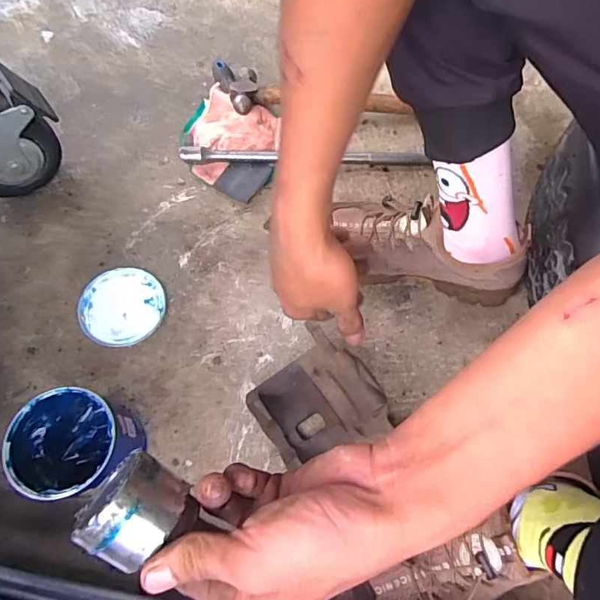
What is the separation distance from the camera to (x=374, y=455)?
0.822ft

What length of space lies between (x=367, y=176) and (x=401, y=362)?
0.901ft

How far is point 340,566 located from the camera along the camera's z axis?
0.719 feet

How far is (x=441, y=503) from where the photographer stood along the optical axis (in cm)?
22.4

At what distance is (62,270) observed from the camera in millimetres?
638

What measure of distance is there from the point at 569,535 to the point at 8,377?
1.952 feet

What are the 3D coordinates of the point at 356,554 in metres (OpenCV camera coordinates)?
(0.026, 0.118, 0.219)

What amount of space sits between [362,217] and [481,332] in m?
0.207

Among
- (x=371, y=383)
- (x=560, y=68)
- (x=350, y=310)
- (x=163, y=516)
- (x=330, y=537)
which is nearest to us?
(x=330, y=537)

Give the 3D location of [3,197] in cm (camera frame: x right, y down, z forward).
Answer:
(-39.1, -13.5, 66.8)

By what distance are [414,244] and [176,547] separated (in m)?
0.401

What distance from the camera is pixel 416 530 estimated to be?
8.75 inches

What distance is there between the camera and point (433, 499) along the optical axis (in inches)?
8.87

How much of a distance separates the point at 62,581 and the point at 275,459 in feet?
0.740

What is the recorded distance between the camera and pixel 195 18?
2.669 feet

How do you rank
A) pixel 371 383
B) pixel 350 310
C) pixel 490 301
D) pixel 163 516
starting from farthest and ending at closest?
pixel 490 301
pixel 371 383
pixel 350 310
pixel 163 516

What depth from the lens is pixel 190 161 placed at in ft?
2.226

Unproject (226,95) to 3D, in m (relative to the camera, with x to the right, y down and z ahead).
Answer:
(-0.104, -0.294, 0.709)

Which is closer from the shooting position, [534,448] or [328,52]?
[534,448]

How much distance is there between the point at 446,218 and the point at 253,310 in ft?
0.844

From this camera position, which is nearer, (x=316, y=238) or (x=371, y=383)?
(x=316, y=238)

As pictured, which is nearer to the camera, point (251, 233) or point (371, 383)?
point (371, 383)

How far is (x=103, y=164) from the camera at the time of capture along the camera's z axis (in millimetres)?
701
